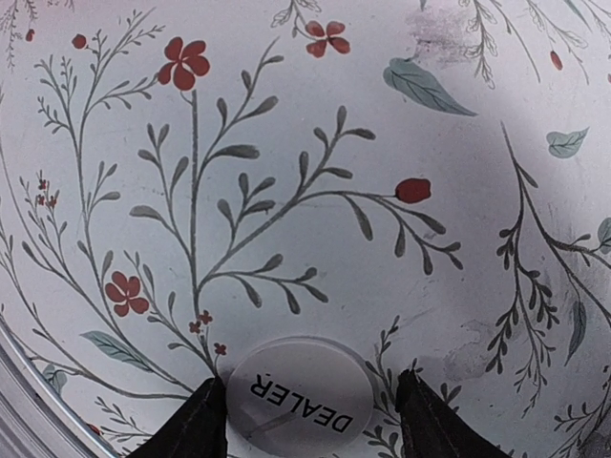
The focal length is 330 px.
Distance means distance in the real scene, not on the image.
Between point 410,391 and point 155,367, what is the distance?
0.08 metres

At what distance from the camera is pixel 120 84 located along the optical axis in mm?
90

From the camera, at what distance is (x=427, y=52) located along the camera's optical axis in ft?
0.29

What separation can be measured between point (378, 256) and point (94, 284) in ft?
0.31

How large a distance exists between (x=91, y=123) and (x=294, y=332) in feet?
0.32

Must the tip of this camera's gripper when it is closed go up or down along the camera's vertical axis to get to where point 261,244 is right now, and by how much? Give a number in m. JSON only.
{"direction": "up", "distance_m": 0.047}

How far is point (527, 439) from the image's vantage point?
0.10 m

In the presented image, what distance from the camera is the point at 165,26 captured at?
8.9 cm

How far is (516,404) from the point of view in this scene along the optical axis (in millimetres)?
96

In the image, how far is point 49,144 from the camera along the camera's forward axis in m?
0.09

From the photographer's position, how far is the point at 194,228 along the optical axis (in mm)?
92

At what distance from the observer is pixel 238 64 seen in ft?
0.29

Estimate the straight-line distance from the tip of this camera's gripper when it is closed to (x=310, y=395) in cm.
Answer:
0.1

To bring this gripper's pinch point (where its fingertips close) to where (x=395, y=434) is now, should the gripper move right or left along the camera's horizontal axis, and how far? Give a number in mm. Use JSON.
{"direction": "right", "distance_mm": 30}

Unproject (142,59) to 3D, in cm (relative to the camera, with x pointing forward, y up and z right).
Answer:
(9.0, 5.6, -5.5)

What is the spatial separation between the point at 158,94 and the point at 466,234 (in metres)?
0.11

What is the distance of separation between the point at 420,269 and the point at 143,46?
0.382ft

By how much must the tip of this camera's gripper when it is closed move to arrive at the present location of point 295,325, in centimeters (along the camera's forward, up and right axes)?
(0.0, 2.3, -0.5)

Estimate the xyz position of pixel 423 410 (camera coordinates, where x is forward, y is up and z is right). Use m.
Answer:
(0.070, -0.046, 0.029)

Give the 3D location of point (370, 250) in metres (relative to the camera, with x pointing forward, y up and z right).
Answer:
(0.093, -0.007, 0.018)

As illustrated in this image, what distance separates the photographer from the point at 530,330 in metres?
0.09

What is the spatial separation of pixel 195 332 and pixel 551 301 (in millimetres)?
124
